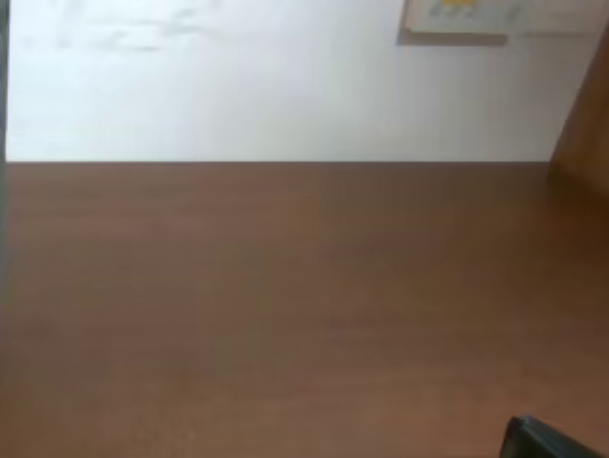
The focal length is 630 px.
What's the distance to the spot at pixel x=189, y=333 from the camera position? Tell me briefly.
From the viewpoint of this photo, the spot at pixel x=189, y=333 is 39.0cm away.
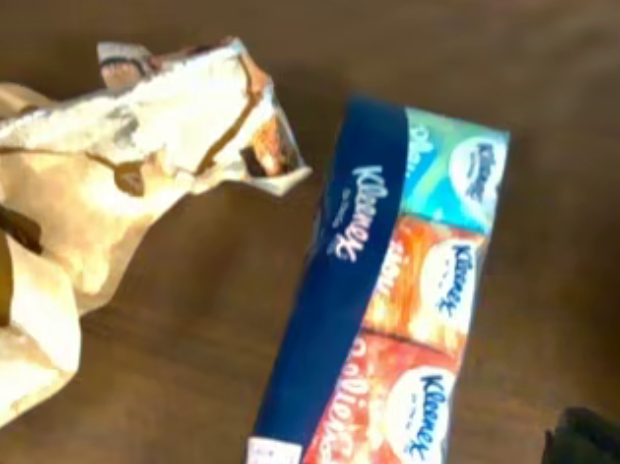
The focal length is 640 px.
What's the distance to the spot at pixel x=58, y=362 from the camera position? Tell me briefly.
From the viewpoint of this photo, the spot at pixel x=58, y=362 is 23.8cm away.
